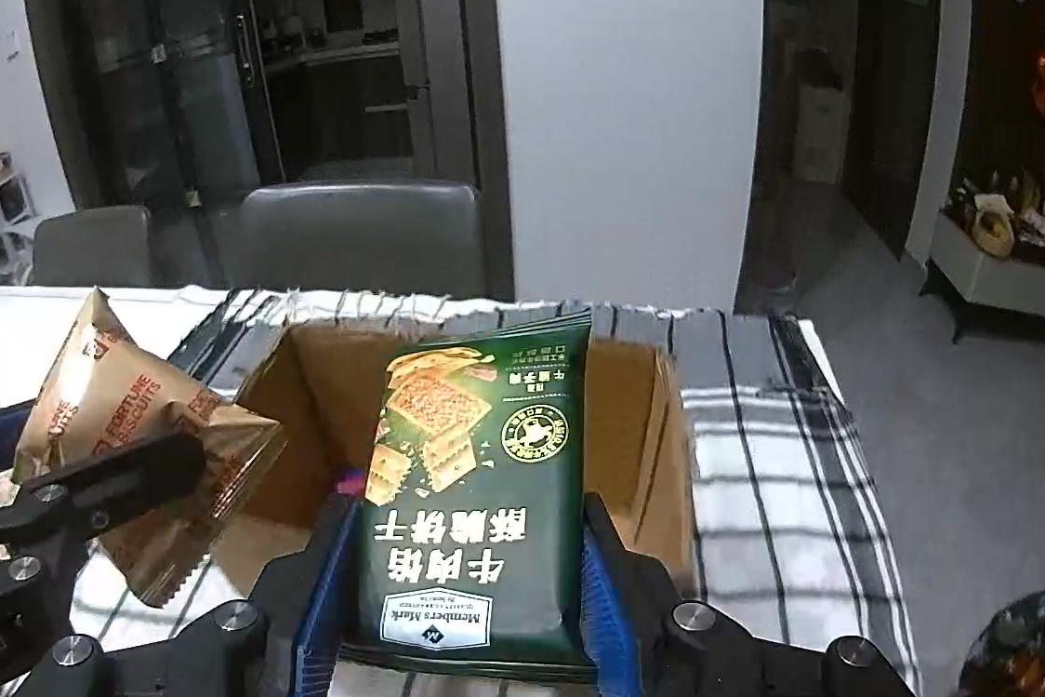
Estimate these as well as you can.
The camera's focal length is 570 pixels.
Q1. How wide do my fingers need to spread to hold the green cracker pack at (x=472, y=502)?
A1. Looks like 0.044 m.

Q2. Need to know the nearer one: the green cracker pack at (x=472, y=502) or the cardboard box at (x=317, y=381).
A2. It's the green cracker pack.

